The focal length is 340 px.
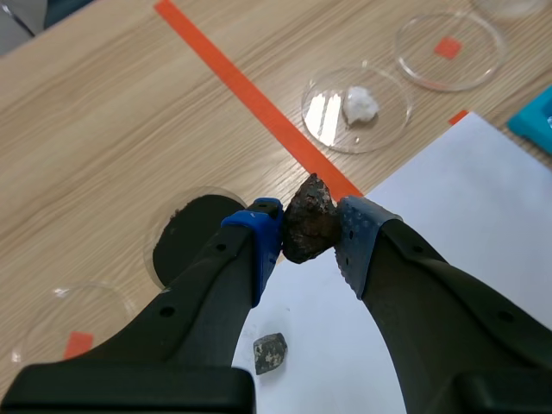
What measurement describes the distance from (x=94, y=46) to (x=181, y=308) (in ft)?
1.30

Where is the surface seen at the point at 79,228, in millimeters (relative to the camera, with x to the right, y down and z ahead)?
(-167, 12, 282)

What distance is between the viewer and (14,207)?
0.979 ft

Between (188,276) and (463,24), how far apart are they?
35.0 centimetres

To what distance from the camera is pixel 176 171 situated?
29.0cm

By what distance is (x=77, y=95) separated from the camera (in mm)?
340

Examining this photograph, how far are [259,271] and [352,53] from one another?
0.27 meters

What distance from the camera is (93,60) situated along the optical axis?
0.36 m

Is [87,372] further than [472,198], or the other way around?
[472,198]

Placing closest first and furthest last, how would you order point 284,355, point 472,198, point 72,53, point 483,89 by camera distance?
1. point 284,355
2. point 472,198
3. point 483,89
4. point 72,53

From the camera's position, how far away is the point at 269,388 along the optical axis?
21.8 cm

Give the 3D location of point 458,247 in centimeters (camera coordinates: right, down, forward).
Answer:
(12.5, 2.4, 23.6)

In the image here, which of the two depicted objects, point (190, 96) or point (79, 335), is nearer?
point (79, 335)

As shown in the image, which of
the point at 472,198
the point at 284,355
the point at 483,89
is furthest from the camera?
the point at 483,89

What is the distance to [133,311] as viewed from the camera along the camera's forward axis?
24.9 centimetres

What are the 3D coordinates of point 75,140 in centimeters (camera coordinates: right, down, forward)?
(-19.3, -6.9, 31.8)

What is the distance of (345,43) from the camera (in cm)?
31.9

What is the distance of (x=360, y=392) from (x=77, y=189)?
0.28 metres

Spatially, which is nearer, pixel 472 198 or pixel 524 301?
pixel 524 301

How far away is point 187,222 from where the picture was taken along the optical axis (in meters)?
0.27

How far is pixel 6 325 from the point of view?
0.26 m

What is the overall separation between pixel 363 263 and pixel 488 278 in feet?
0.51

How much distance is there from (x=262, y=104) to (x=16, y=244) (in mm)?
242
